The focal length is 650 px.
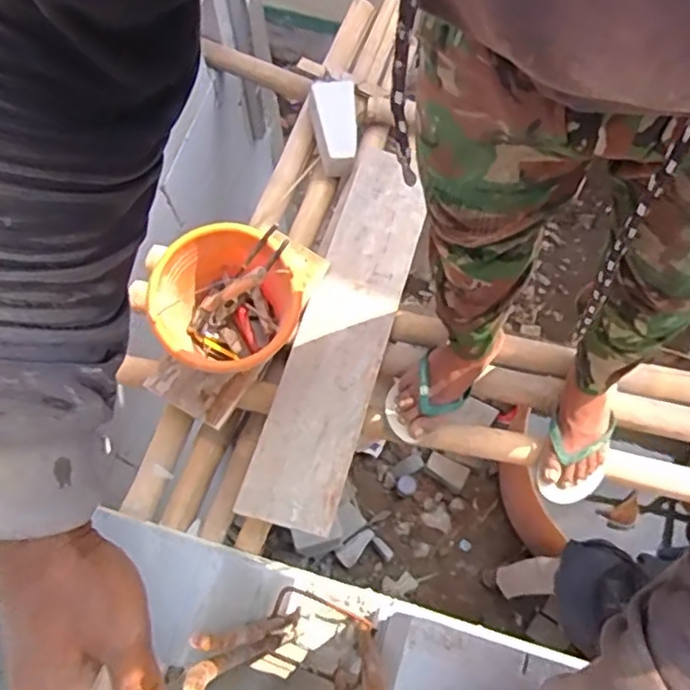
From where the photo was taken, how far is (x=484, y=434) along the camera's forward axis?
48.36 inches

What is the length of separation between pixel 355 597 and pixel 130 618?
674 mm

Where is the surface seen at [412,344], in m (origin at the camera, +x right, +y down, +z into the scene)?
(0.131, -0.001, 1.276)

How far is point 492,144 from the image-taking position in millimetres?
688

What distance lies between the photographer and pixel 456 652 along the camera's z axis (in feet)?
1.330

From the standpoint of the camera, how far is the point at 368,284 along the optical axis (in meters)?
1.324

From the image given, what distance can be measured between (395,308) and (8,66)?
104.8cm

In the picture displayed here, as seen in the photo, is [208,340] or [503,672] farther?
[208,340]

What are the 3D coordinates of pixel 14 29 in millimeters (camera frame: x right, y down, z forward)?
(-147, -140, 288)

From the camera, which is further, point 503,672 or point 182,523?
point 182,523

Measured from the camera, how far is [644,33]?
0.962ft

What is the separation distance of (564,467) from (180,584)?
0.921 m

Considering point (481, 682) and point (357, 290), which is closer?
point (481, 682)

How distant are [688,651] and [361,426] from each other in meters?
0.924

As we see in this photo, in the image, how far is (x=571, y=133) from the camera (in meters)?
0.611

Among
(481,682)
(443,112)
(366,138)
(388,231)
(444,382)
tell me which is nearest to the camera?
(481,682)

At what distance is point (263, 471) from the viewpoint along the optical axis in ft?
3.791

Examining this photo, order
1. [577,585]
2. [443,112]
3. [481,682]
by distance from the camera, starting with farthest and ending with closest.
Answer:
[577,585] > [443,112] > [481,682]

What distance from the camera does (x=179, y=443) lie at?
4.290 feet

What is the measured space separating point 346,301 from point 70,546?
3.276 feet

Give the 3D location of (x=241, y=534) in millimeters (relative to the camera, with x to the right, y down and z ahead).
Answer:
(-196, 360, 1235)

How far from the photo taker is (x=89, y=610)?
32.2 centimetres

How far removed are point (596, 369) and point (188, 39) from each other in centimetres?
95.3
